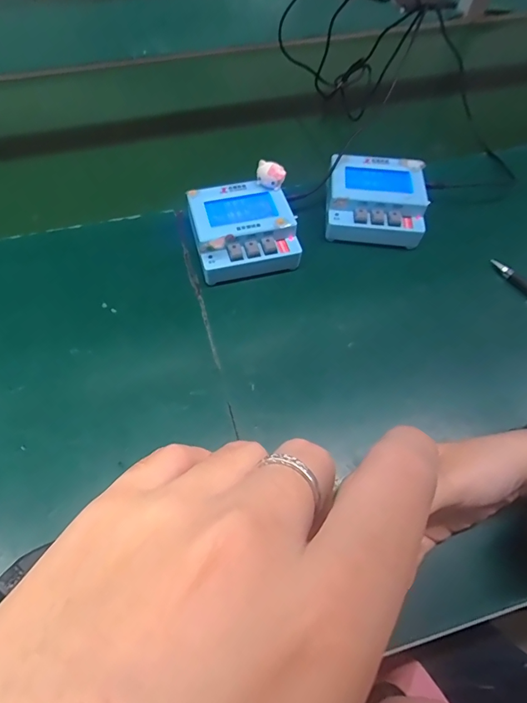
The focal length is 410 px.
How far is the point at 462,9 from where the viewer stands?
2.624ft

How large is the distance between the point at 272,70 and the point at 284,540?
31.46 inches

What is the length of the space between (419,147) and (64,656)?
1.004 metres

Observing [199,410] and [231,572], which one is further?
[199,410]

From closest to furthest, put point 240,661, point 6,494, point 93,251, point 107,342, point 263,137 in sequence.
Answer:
point 240,661
point 6,494
point 107,342
point 93,251
point 263,137

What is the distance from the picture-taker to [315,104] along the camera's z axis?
1.917 feet

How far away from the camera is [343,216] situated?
43.8 centimetres

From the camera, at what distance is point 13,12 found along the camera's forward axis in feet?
2.803

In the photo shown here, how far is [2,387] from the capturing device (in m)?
0.352

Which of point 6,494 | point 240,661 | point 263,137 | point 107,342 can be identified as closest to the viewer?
point 240,661

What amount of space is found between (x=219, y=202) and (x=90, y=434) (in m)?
0.258

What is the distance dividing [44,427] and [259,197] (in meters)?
0.303

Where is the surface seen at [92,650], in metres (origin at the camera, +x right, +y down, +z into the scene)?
(-0.030, 0.051, 0.075)

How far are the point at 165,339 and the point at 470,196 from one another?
397 mm

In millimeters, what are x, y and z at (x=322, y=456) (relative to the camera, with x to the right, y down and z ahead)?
(16, 29, 122)

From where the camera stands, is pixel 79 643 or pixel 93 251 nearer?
pixel 79 643

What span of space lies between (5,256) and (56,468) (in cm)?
23.5

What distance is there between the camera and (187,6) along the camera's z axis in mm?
892

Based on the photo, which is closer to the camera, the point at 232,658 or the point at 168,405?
the point at 232,658

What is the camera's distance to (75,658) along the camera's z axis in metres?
0.074

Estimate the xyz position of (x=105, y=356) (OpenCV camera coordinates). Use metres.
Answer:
(-0.146, 0.004, 0.374)

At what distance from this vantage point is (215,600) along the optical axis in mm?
78

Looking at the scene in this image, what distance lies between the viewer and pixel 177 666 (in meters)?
0.072
